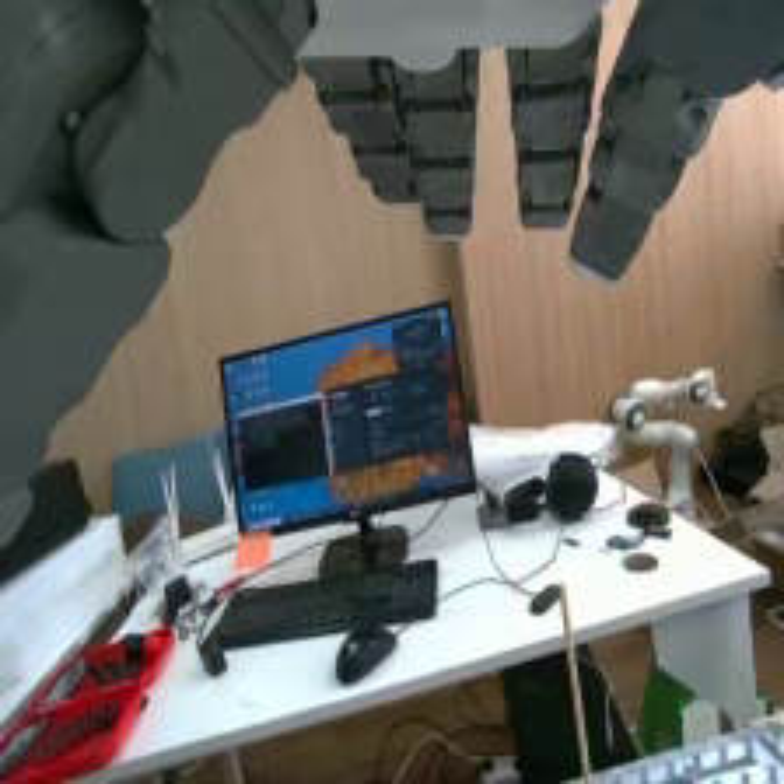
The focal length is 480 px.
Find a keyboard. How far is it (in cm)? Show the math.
Location: (411, 593)
Opposite edges: (213, 624), (434, 588)
Span in the image = √((434 − 213)² + (624 − 588)²) = 224 px
Physical span ≈ 44.1 cm
Depth = focal length × physical span / span in the image = 480 × 44.1 / 224 = 94.5 cm
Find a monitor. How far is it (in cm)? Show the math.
Location: (358, 421)
Opposite edges: (230, 438), (462, 403)
Span in the image = √((462 − 230)² + (438 − 403)²) = 235 px
Physical span ≈ 53.2 cm
Depth = focal length × physical span / span in the image = 480 × 53.2 / 235 = 108.7 cm
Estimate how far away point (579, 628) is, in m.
0.731
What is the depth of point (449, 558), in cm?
101.6
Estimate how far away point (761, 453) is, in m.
2.833
